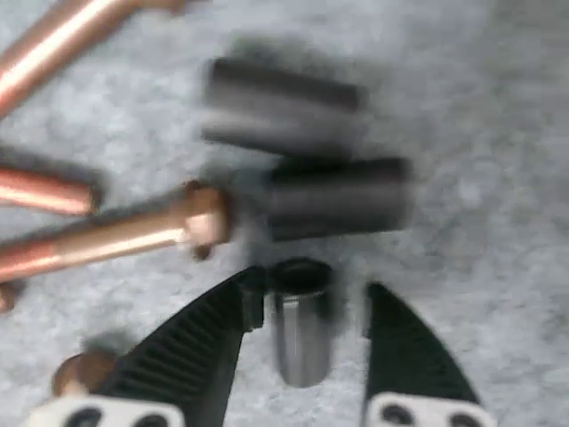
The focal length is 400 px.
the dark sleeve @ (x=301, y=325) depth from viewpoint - 11 centimetres
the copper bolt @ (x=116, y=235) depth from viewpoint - 10 centimetres
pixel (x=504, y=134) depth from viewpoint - 10 centimetres
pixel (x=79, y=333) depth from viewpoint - 13 centimetres
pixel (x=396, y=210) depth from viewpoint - 9 centimetres
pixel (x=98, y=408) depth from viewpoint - 7 centimetres
